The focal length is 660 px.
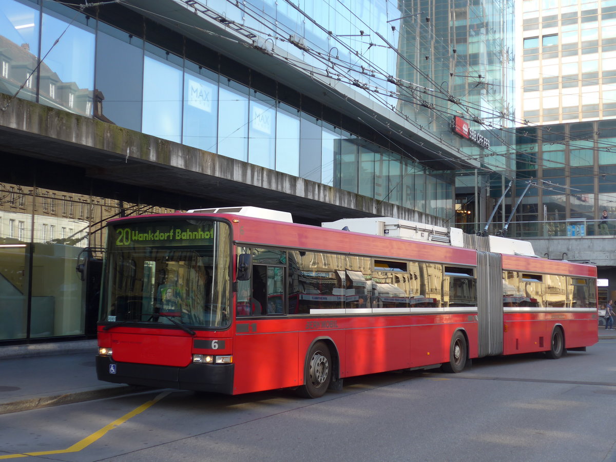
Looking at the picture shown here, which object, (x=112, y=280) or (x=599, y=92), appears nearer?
(x=112, y=280)

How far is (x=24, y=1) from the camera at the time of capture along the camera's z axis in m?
13.6

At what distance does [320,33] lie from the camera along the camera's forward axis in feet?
72.3

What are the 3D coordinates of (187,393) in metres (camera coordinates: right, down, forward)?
(-2.06, 2.77, 11.28)

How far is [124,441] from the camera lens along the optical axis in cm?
755

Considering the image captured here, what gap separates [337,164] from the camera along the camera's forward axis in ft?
82.5

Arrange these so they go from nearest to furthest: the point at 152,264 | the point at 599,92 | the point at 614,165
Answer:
the point at 152,264 < the point at 614,165 < the point at 599,92

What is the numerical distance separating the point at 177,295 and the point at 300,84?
13755mm

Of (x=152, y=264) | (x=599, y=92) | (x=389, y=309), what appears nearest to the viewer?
(x=152, y=264)

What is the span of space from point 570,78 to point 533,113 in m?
5.11

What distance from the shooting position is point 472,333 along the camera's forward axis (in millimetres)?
15797

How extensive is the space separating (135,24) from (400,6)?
16.2 m

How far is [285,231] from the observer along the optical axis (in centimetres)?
1031

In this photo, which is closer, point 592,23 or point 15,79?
point 15,79

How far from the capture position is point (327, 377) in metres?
11.1

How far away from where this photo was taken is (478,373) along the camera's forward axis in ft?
49.8

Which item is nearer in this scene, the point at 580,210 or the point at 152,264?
the point at 152,264

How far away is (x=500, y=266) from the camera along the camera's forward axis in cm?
1714

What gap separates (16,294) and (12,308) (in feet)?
1.11

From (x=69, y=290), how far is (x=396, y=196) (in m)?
17.5

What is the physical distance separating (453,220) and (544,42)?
150 feet

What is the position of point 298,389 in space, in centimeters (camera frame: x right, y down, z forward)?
(-15, 254, 1064)

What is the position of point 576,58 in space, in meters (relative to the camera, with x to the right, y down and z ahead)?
(28.83, -18.51, 71.25)
